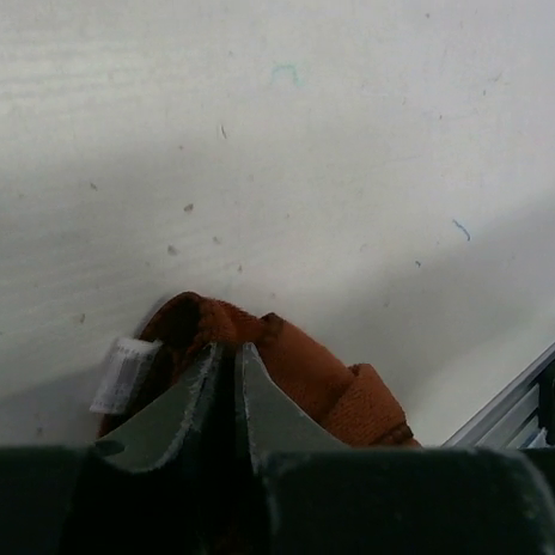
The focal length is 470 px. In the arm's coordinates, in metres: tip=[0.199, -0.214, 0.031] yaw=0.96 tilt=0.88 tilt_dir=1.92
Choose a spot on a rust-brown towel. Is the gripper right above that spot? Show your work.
Rust-brown towel: at (348, 400)
Spot straight below the gripper: (193, 330)
Offset right in the image ≈ 0.024 m
Offset up in the image ≈ -0.013 m
Image right, in the arm's axes = (cos(yaw), sin(yaw)) = (cos(0.96), sin(0.96)) = (0.574, 0.819)
Image up, in the arm's axes = (-sin(yaw), cos(yaw)) = (-0.819, 0.574)
Move = offset right * image right + offset up * image up = 0.024 * (0.574, 0.819) + (-0.013) * (-0.819, 0.574) = (0.024, 0.012) m
Target = tip + move = (0.199, -0.214) + (0.024, 0.012) = (0.223, -0.202) m
Length of the move = sqrt(0.024^2 + 0.012^2) = 0.027 m
Lined up (within 0.02 m)? 0.027 >= 0.02, so no
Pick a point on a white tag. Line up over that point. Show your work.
White tag: at (130, 357)
Spot straight below the gripper: (193, 330)
Offset right in the image ≈ -0.025 m
Offset up in the image ≈ -0.005 m
Image right, in the arm's axes = (cos(yaw), sin(yaw)) = (cos(0.96), sin(0.96)) = (0.574, 0.819)
Image up, in the arm's axes = (-sin(yaw), cos(yaw)) = (-0.819, 0.574)
Move = offset right * image right + offset up * image up = -0.025 * (0.574, 0.819) + (-0.005) * (-0.819, 0.574) = (-0.010, -0.023) m
Target = tip + move = (0.199, -0.214) + (-0.010, -0.023) = (0.189, -0.237) m
Length of the move = sqrt((-0.010)^2 + (-0.023)^2) = 0.025 m
Already lined up (within 0.02 m)? 0.025 >= 0.02, so no
